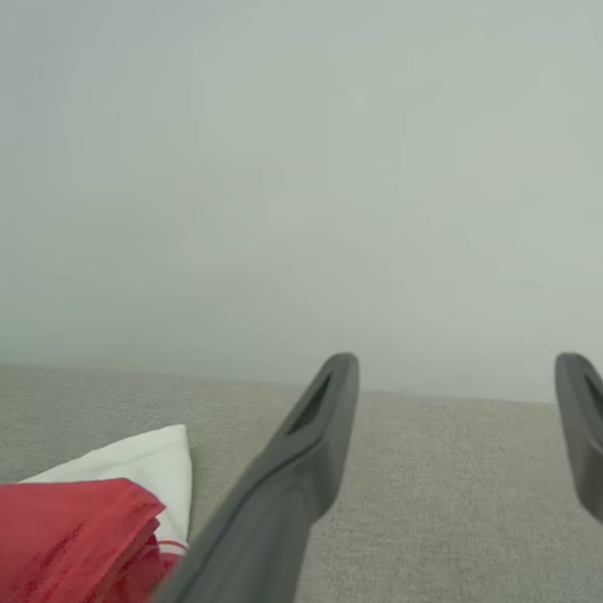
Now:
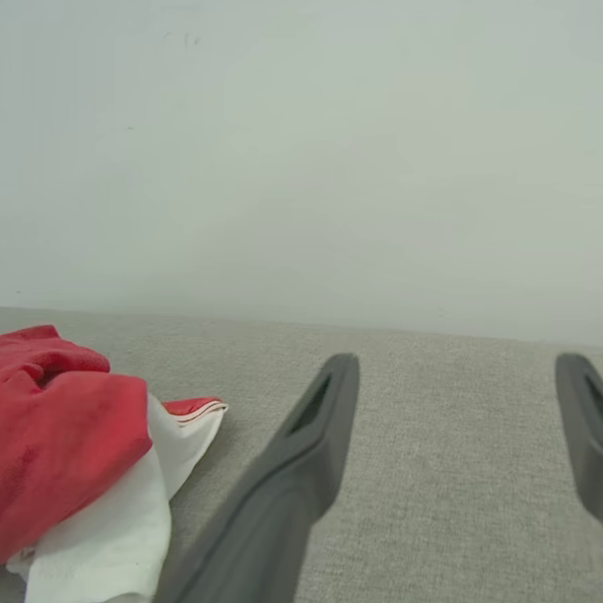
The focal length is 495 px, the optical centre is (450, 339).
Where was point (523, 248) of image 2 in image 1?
[385, 298]
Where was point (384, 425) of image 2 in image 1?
[210, 483]
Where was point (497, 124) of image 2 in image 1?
[359, 183]
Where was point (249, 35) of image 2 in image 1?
[106, 74]
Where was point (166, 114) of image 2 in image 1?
[11, 144]
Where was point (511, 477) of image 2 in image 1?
[328, 532]
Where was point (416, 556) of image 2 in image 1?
out of view
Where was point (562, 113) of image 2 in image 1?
[419, 178]
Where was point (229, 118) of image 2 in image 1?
[82, 153]
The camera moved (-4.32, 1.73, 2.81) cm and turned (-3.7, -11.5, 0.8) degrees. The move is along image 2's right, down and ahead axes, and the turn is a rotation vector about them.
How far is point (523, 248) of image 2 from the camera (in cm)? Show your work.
In image 1: (385, 298)
Lens distortion: small
Without the rotation = (385, 298) rotated by (3.7, 11.5, -0.8) degrees = (484, 266)
Shift in x = 484 - 523 = -39 px
Pixels from centre = 484 - 450 = 34 px
Depth = (focal length * move right - pixels from centre * move ahead) / shift = (495 * (-4.32) - 34 * 2.81) / (-39) = (-2138.4 - 95.54) / (-39) = -2233.94 / (-39) = 57.3 cm
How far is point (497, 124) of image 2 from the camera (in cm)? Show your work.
In image 1: (359, 183)
Lens distortion: small
Without the rotation = (359, 183) rotated by (3.7, 11.5, -0.8) degrees = (456, 151)
Shift in x = 456 - 497 = -41 px
Pixels from centre = 456 - 450 = 6 px
Depth = (focal length * move right - pixels from centre * move ahead) / shift = (495 * (-4.32) - 6 * 2.81) / (-41) = (-2138.4 - 16.86) / (-41) = -2155.26 / (-41) = 52.6 cm
